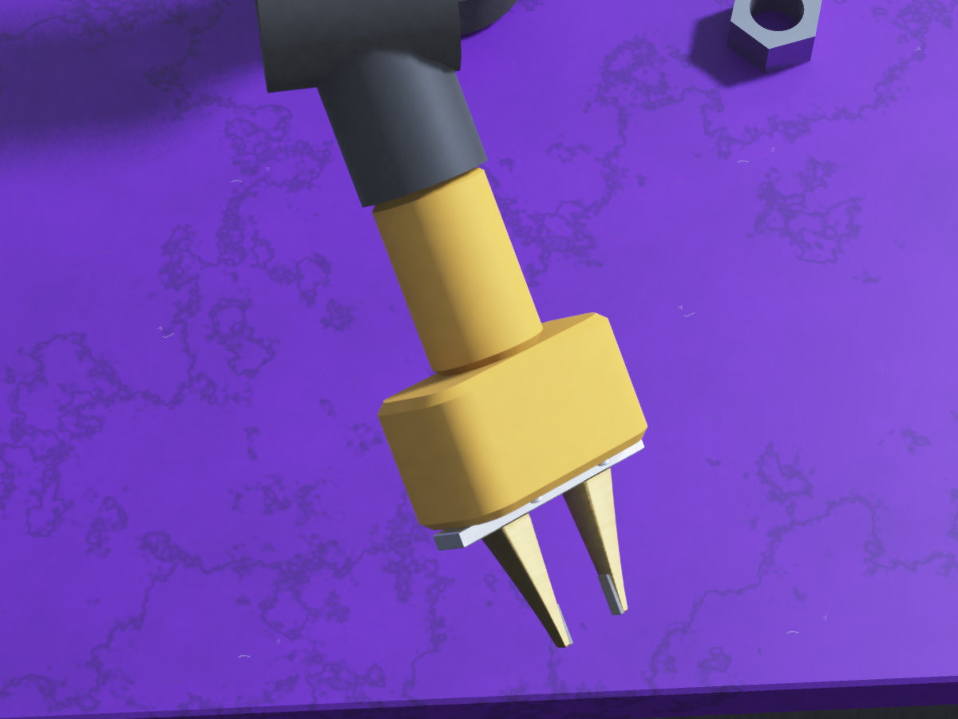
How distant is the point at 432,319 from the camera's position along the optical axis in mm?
1036

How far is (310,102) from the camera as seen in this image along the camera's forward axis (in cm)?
135.2

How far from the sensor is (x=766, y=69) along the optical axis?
4.459 ft

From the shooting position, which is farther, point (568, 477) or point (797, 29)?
point (797, 29)

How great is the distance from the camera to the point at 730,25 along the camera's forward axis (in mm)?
1353

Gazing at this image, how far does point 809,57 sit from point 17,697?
457mm

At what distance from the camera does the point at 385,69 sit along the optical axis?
1.02m

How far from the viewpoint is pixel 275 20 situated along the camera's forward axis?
3.296 feet

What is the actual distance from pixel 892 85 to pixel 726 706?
0.998ft

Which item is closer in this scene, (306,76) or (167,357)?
(306,76)

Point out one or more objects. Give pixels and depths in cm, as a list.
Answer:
- nut (770, 42): 134.5 cm

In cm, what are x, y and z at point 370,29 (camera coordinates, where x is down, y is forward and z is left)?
(-11.1, 101.0, 3.7)

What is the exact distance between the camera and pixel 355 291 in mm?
1308

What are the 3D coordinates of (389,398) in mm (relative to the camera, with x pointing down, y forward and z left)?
(13, 1045, 31)

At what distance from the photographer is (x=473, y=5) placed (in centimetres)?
134.7

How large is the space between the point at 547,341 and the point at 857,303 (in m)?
0.30

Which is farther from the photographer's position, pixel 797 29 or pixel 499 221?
pixel 797 29

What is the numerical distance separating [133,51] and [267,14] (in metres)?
0.37
